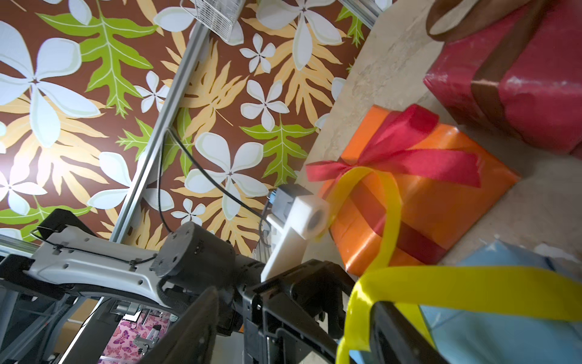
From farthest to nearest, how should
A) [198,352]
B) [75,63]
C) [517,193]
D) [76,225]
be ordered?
[75,63] > [76,225] > [517,193] > [198,352]

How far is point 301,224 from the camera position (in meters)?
0.166

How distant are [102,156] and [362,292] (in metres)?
0.741

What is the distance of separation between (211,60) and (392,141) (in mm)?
579

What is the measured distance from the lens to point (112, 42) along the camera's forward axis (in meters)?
0.514

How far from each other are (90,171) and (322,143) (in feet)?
2.147

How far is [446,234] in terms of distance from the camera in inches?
6.73

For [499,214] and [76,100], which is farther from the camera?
[76,100]

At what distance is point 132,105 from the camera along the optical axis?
555 millimetres

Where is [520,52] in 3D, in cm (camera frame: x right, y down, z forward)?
(14.0, -7.3, 12.4)

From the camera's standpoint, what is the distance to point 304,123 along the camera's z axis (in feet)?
2.212

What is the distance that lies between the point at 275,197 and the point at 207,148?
50.9 cm

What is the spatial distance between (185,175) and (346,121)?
19.44 inches

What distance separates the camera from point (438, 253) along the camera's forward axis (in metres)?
0.180

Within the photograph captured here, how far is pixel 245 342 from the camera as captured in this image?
169 millimetres

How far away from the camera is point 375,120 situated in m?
0.229

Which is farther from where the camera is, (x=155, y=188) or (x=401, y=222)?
(x=155, y=188)

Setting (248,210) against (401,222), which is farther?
(248,210)

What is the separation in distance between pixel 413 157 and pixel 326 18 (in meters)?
0.631

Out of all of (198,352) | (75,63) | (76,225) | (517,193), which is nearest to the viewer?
(198,352)

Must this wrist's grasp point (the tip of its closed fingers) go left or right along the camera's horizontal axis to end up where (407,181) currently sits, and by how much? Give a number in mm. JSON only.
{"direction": "right", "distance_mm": 90}

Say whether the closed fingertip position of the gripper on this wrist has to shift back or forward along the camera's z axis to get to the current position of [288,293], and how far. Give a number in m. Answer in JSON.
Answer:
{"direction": "forward", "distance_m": 0.075}

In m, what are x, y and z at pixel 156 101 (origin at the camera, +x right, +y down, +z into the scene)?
(-0.370, -0.207, 0.564)

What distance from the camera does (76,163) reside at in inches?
21.99

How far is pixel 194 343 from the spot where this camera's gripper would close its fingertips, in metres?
0.041

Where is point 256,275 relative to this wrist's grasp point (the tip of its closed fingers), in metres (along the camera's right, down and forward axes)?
(-0.036, 0.043, 0.124)

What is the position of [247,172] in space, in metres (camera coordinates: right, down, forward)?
(-0.138, -0.027, 0.672)
